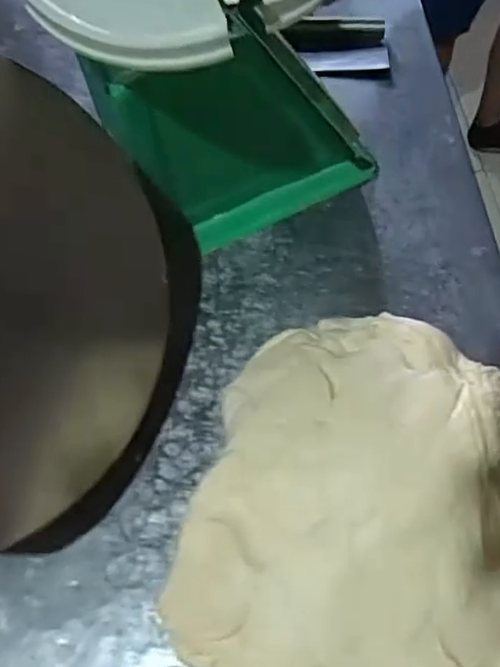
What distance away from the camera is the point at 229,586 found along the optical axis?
40.8 centimetres

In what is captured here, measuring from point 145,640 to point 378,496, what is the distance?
19.3 cm

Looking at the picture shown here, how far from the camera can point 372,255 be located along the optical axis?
2.020 feet

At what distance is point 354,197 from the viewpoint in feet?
2.131

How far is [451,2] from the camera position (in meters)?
1.414

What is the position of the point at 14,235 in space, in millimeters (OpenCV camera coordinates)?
(-274, -120, 785)

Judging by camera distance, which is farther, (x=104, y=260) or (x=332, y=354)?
(x=104, y=260)

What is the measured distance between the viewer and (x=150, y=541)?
0.503 metres

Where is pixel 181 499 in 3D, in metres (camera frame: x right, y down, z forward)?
(-0.048, 0.122, 0.516)

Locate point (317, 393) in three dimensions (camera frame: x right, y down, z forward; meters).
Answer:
(0.048, 0.040, 0.447)

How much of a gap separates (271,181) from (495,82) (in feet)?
4.492

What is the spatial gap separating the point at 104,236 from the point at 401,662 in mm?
579

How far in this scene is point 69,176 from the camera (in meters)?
0.752

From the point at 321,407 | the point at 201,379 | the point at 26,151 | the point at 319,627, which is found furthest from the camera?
the point at 26,151

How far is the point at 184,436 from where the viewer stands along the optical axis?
1.767ft

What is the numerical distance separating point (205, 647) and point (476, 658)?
159mm

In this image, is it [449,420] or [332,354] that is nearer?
[449,420]

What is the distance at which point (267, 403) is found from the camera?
0.460m

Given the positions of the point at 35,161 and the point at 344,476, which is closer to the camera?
the point at 344,476

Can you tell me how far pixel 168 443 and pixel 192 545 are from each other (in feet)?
0.422

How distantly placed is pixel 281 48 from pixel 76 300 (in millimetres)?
462

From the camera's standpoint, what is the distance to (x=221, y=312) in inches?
23.45

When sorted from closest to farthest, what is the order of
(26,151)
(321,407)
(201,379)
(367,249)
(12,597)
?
(321,407) → (12,597) → (201,379) → (367,249) → (26,151)
